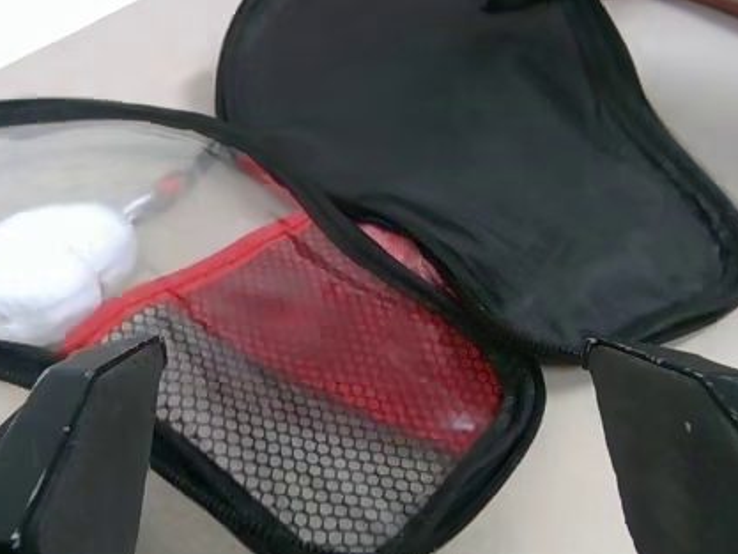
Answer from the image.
How far away does the point at (622, 296) sit from the point where this was shot?
Options: 24.7 cm | 50.1 cm
24.7 cm
How long would a straight line from the point at (622, 296) to the point at (638, 445) be?
Options: 16.5 cm | 33.9 cm
16.5 cm
i need the depth for the point at (710, 9)
Options: 41.2 cm | 61.7 cm
41.2 cm
What distance is the point at (668, 6) from the camera at?
Options: 41.8 cm | 14.7 cm | 20.8 cm | 29.5 cm
41.8 cm
